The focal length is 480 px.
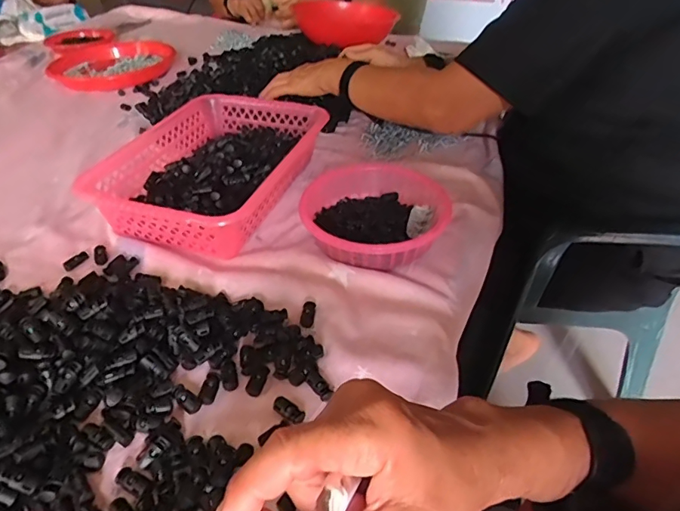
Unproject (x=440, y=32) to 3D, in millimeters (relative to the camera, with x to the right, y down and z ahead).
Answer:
(493, -1096, 2369)

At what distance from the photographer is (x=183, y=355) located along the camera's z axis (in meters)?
0.433

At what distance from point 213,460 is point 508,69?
25.01 inches

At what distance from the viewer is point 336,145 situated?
751 millimetres

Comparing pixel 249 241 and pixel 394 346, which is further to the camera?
pixel 249 241

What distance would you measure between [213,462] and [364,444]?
0.647 feet

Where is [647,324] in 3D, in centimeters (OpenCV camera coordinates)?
(48.6, 10.9, 76.1)

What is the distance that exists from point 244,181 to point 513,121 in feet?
1.173

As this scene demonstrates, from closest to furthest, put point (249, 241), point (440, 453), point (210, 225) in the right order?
point (440, 453), point (210, 225), point (249, 241)

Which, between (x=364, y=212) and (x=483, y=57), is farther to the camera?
(x=483, y=57)

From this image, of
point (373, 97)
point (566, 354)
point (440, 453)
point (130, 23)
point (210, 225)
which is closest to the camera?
point (440, 453)

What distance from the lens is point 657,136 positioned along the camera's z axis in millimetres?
608

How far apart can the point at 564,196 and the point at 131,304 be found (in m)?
0.561

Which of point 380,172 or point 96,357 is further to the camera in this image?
point 380,172

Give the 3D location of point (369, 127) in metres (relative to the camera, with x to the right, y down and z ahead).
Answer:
(0.047, -0.205, 0.771)

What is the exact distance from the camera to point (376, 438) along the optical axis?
0.670 ft

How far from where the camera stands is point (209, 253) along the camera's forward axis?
0.544m

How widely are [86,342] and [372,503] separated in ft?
1.029

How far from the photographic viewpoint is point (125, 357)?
42.3cm

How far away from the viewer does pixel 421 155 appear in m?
0.722

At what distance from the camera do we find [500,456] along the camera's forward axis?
0.817 ft

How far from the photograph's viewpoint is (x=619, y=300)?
26.62 inches

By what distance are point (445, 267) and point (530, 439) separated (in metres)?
0.289
